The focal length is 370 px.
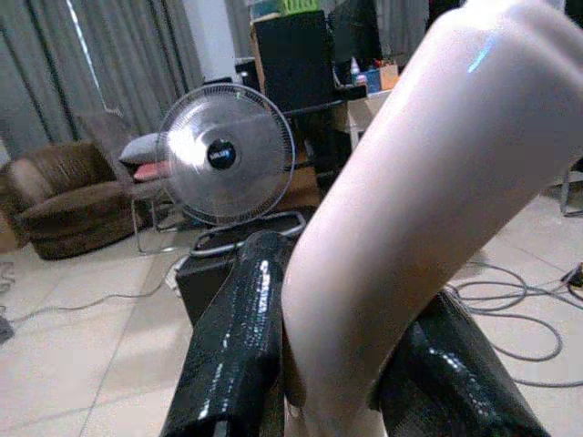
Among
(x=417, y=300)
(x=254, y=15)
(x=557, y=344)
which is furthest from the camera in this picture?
(x=254, y=15)

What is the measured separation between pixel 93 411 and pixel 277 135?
930 mm

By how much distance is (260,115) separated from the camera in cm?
108.5

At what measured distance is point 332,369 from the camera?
6.3 centimetres

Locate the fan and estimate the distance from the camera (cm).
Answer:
[226,153], 107.8 cm

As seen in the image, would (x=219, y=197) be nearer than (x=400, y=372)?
No

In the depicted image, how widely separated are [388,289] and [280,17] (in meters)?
1.295

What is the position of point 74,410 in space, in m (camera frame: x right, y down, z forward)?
(-0.610, 0.549, 1.026)

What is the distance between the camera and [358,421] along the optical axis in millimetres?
70

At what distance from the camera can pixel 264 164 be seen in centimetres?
109.6

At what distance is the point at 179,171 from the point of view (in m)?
1.092

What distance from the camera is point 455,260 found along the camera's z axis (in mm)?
59

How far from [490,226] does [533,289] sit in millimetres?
1266

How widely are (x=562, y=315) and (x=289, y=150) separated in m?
0.882

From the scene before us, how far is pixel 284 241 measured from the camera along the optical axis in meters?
0.089

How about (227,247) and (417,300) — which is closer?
(417,300)

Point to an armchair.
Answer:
(64, 207)

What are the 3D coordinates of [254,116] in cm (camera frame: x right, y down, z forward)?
(-11.0, -28.8, 108.5)

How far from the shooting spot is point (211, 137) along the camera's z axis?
1.089 metres
